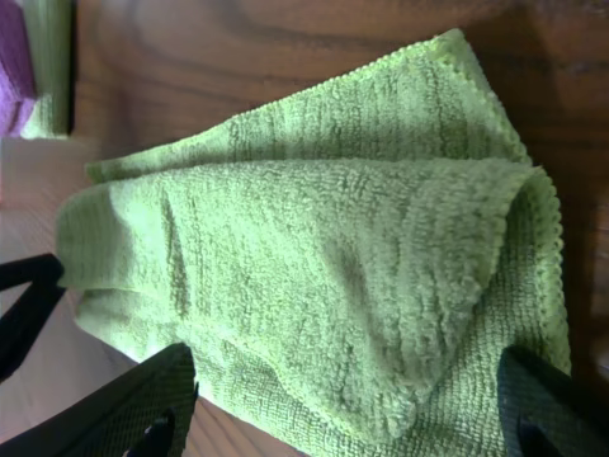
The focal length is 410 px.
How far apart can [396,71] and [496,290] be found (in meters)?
0.063

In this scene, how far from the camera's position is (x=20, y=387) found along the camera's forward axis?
2.045 feet

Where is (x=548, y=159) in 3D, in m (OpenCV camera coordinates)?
(0.056, -0.016, 0.089)

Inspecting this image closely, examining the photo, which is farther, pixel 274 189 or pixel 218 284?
pixel 218 284

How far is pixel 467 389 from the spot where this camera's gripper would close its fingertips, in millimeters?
33

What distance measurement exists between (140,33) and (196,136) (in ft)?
0.367

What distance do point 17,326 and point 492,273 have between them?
269 mm

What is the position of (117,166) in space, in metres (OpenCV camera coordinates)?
(-0.118, -0.039, 0.272)

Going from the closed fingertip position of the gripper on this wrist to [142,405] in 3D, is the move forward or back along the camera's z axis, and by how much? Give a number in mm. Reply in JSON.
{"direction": "back", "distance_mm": 25}

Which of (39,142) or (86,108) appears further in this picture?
(39,142)

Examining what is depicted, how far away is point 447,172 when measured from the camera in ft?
0.302

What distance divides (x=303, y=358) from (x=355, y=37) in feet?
0.338

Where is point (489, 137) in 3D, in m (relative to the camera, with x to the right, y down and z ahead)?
(0.044, -0.022, 0.094)

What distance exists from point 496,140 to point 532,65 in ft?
0.062

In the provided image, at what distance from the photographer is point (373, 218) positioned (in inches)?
3.96

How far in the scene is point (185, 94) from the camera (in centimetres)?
22.1

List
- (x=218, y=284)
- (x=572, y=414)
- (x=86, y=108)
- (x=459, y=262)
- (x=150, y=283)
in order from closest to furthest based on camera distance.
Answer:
(x=572, y=414), (x=459, y=262), (x=218, y=284), (x=150, y=283), (x=86, y=108)

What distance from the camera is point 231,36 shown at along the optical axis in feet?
0.612

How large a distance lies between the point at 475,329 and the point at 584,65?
6.4cm

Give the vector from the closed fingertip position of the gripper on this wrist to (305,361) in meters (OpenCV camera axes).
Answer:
(-0.008, 0.006, 0.031)

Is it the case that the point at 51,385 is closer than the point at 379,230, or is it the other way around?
the point at 379,230

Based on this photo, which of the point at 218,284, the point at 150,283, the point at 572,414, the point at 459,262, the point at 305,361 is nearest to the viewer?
the point at 572,414

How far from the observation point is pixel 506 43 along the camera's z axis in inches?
3.74

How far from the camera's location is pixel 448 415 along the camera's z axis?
10.3cm

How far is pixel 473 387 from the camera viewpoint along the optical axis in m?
0.097

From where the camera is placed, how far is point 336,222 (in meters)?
0.109

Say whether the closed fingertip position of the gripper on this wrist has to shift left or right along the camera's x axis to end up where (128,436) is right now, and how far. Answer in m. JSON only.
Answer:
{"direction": "left", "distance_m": 0.035}
